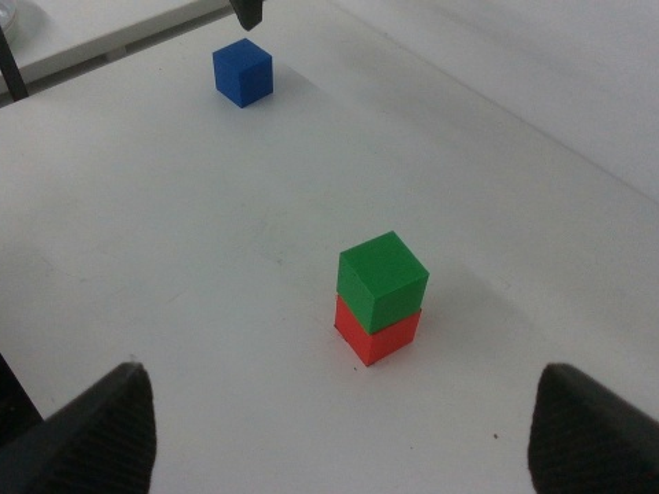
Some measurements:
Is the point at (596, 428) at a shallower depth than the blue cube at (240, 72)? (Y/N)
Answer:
Y
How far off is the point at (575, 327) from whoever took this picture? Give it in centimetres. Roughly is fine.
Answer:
57 cm
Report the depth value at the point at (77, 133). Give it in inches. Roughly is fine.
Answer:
27 in
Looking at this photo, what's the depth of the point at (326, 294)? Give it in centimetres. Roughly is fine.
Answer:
58 cm
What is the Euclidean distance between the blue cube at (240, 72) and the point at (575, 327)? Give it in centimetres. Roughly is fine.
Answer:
44 cm
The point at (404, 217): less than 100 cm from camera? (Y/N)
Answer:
Y
